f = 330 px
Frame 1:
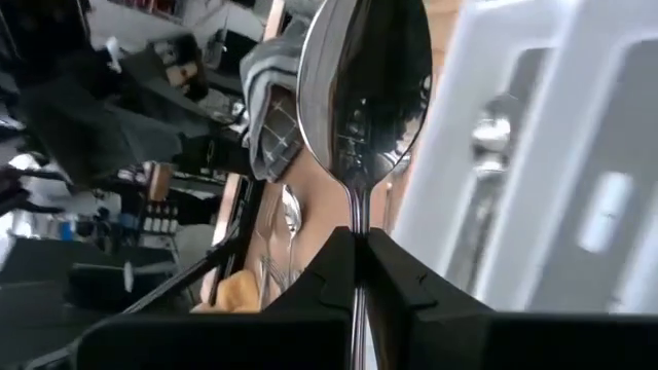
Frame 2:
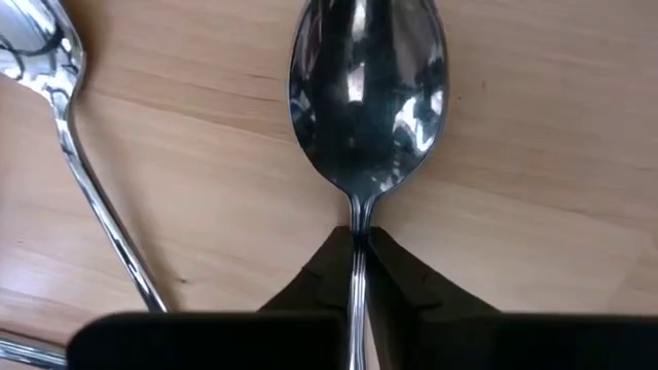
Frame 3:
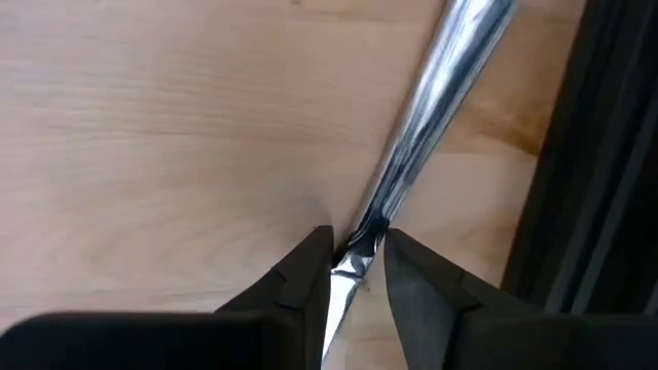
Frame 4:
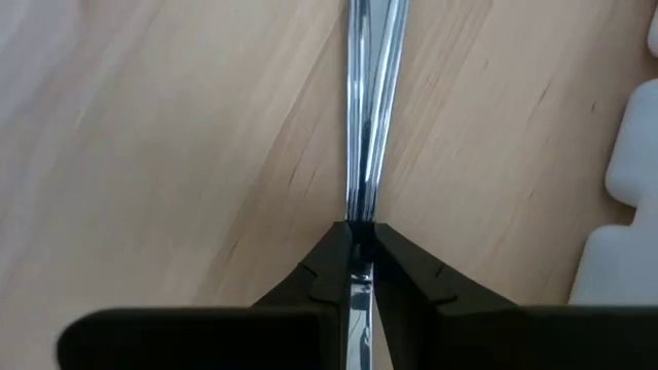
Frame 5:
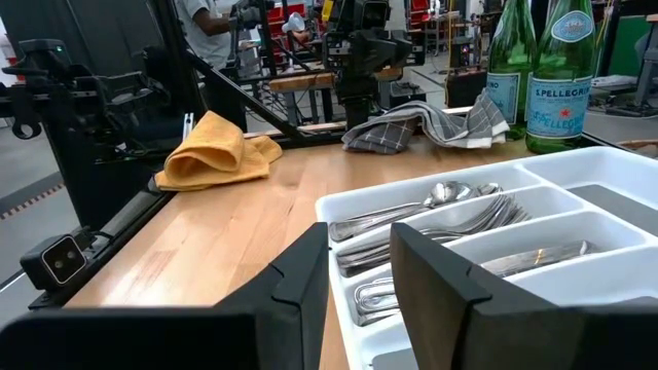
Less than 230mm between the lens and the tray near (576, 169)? no
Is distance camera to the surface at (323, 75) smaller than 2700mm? yes
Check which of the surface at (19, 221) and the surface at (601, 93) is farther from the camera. surface at (601, 93)
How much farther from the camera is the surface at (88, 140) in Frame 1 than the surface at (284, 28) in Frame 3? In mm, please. 107
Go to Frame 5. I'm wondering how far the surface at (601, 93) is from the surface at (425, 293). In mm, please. 4422
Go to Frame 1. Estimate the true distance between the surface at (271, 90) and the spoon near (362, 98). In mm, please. 341
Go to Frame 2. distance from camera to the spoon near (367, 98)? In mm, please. 85
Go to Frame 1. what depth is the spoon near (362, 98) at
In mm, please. 97
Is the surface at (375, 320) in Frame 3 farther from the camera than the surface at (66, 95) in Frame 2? yes
